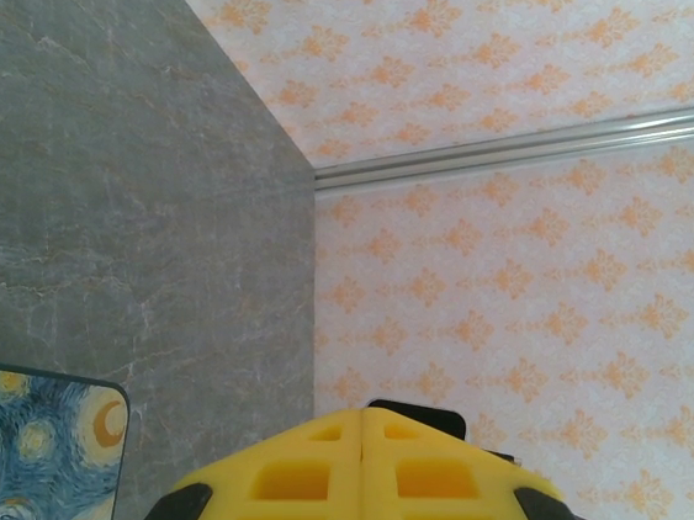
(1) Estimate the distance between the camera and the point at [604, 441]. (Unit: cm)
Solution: approximately 60.4cm
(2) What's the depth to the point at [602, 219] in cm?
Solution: approximately 67.8cm
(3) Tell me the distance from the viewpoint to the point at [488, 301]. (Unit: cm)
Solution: approximately 69.5cm
